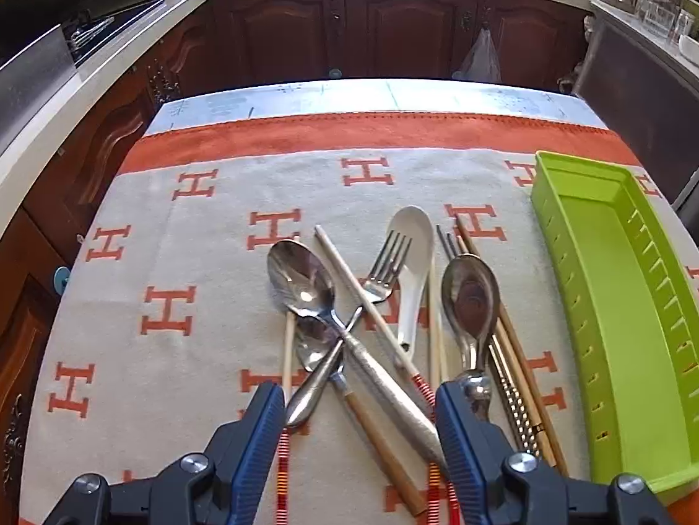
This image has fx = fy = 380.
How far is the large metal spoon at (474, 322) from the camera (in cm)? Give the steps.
True size ~ 9.9 cm
Edge pixels: (463, 255), (489, 403)
Size in the image = sqrt((489 - 463)**2 + (403 - 255)**2) = 150 px
Distance from the camera = focal length * true size / size in the image = 380 * 9.9 / 150 = 25.1 cm
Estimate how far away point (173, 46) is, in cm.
60.6
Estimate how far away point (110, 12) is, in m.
0.601
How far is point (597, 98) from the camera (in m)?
0.844
